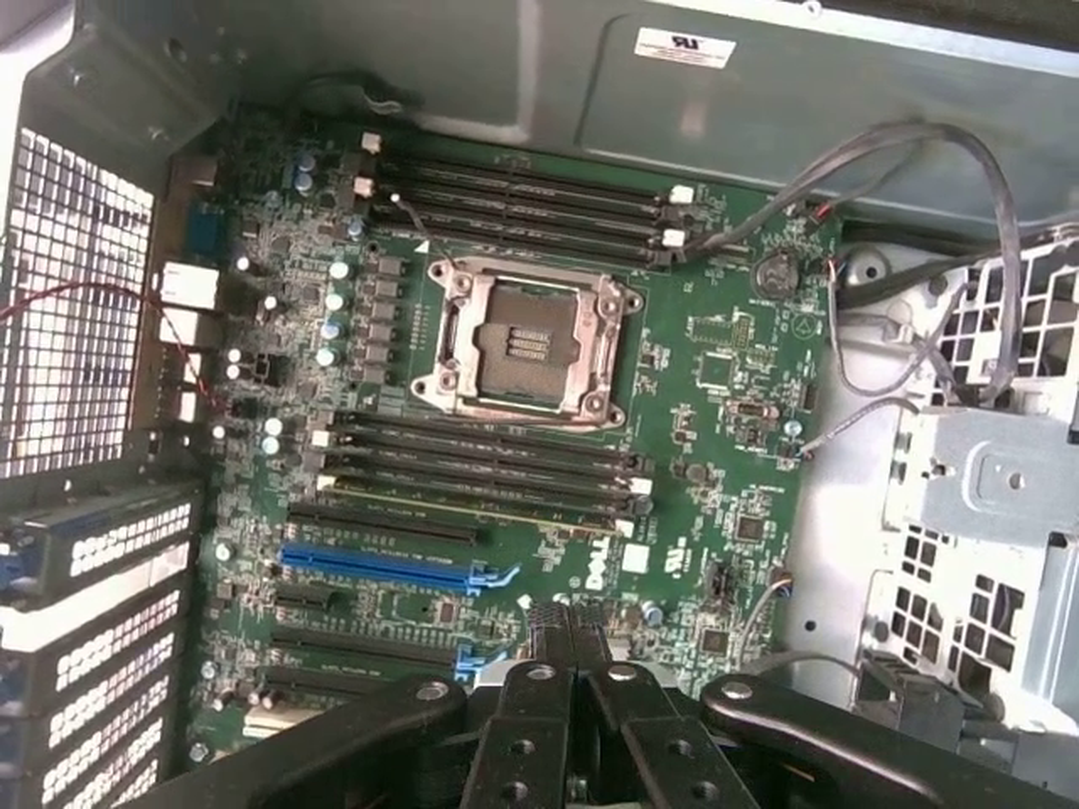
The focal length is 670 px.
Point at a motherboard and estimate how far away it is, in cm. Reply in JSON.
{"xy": [496, 408], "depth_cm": 32.0}
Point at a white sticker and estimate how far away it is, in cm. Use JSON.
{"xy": [658, 42], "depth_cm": 21.1}
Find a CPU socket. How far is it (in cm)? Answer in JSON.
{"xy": [526, 354], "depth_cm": 31.9}
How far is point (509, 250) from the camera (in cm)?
31.9
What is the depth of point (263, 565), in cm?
32.2
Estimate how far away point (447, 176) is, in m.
0.316
